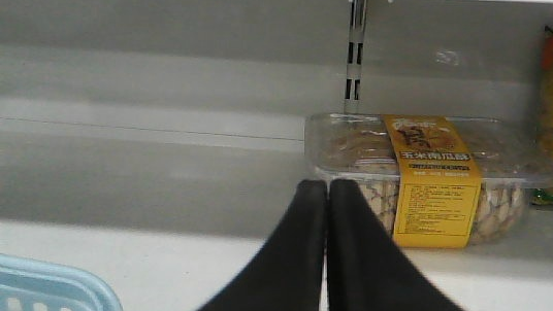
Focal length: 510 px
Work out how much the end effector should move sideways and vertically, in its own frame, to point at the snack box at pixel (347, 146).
right: 21 millimetres, then down: 168 millimetres
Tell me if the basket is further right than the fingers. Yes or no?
no
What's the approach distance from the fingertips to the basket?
161 millimetres
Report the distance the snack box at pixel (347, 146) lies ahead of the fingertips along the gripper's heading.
359 millimetres
